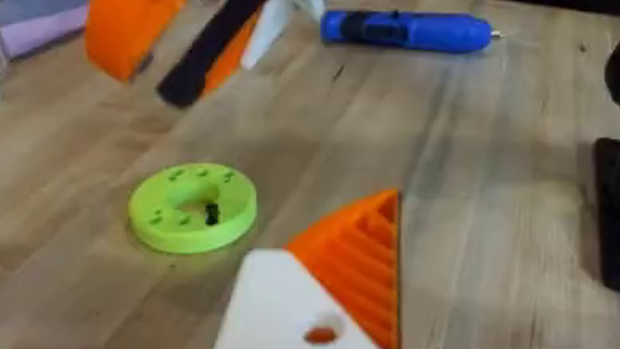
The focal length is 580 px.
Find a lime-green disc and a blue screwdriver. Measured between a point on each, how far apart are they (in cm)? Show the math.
Lime-green disc: pixel (193, 208), depth ≈ 43.2 cm
Blue screwdriver: pixel (441, 32), depth ≈ 69.8 cm
Gap in the image plane ≈ 28.8 cm
Depth gap = 69.8 − 43.2 = 26.6 cm
Distance = √(gap in the image plane² + depth gap²) = √(28.8² + 26.6²) = 39.2 cm
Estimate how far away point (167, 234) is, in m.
0.393
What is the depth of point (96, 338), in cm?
34.4
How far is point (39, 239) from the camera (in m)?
0.408
